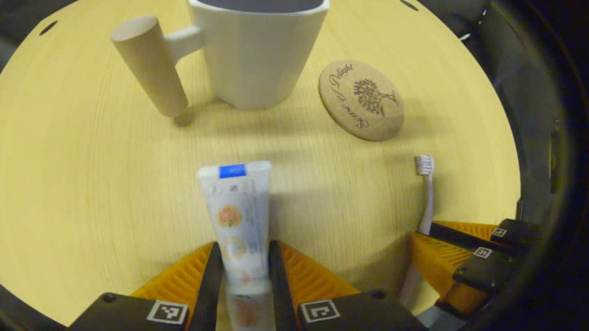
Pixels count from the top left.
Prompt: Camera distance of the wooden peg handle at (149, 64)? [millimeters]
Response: 76 mm from the camera.

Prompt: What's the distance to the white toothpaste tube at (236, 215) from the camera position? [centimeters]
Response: It's 10.4 cm away.

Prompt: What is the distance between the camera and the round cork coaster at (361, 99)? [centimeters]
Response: Depth: 20.0 cm.

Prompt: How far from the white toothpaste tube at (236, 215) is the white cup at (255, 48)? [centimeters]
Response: Around 10.4 cm, point to point.

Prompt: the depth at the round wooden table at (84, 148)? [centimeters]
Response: It's 12.8 cm away.

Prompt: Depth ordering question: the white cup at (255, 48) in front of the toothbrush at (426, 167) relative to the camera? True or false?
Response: True.

